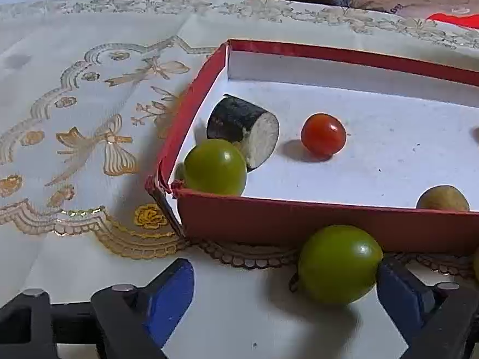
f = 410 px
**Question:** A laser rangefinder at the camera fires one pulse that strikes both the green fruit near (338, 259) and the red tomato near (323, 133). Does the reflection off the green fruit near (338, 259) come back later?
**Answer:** no

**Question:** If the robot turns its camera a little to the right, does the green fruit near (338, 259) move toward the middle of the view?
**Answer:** yes

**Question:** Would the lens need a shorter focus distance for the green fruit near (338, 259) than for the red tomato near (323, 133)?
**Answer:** yes

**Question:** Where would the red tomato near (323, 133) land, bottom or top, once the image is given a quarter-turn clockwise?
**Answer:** bottom

